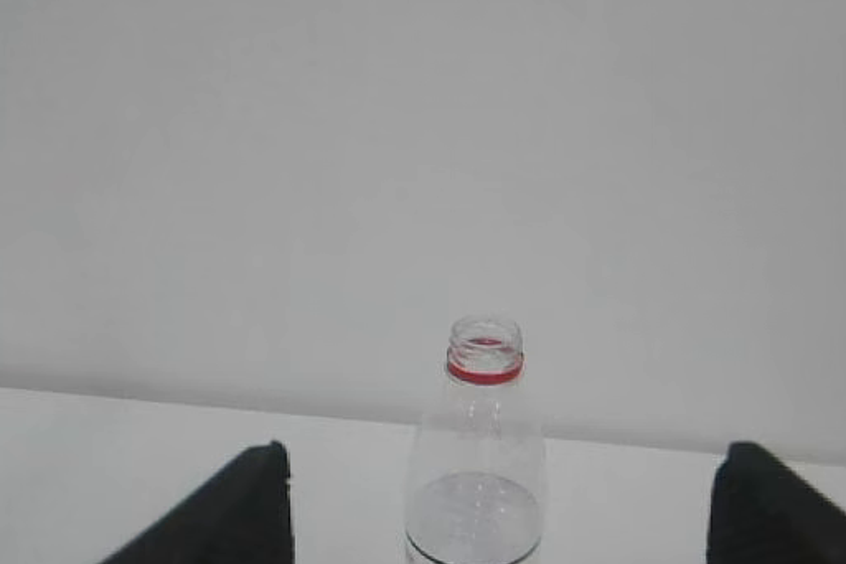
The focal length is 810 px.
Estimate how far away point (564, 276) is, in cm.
57.9
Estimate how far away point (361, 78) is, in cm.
52.2
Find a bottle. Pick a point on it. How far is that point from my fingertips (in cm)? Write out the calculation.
Where the fingertips would meet: pixel (497, 474), depth ≈ 12.1 cm
Bottle: pixel (477, 462), depth ≈ 32.8 cm
Ahead = object depth − fingertip depth = 32.8 − 12.1 = 20.7 cm
Right of the fingertips ≈ -1.0 cm
Down from the fingertips ≈ 3.9 cm
Straight-line distance = √(ahead² + right² + down²) = √(20.7² + (-1.0)² + 3.9²) = 21.1 cm
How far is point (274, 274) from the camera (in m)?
0.600
